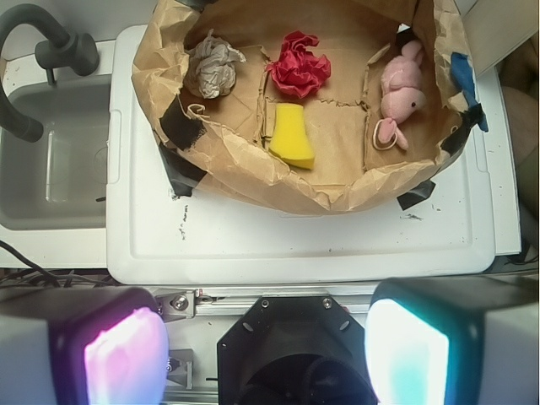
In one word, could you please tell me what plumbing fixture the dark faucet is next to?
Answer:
Sink
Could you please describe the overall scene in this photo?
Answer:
The view looks down on a white surface where an open container made of brown paper, with pieces of dark tape, holds a few small items. A grey sink with a dark faucet is at the left. Two gripper fingers with glowing tips, one pinkish purple and one cyan, show at the bottom.
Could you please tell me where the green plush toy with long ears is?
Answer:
The plush toy with long ears is pink, not green, and it is at the right side inside the brown paper container.
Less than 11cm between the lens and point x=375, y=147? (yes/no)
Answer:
no
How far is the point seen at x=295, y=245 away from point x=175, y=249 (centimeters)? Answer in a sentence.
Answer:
That's roughly 12.6cm.
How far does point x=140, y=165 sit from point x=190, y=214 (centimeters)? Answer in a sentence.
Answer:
They're about 7.9cm apart.
